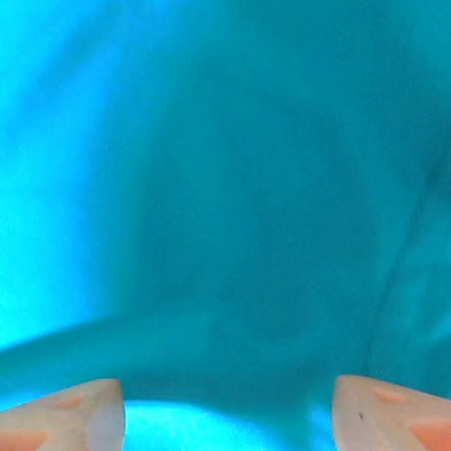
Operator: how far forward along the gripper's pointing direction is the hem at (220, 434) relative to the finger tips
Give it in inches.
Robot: 0.4 inches
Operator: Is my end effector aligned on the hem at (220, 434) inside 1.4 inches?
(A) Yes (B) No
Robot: A
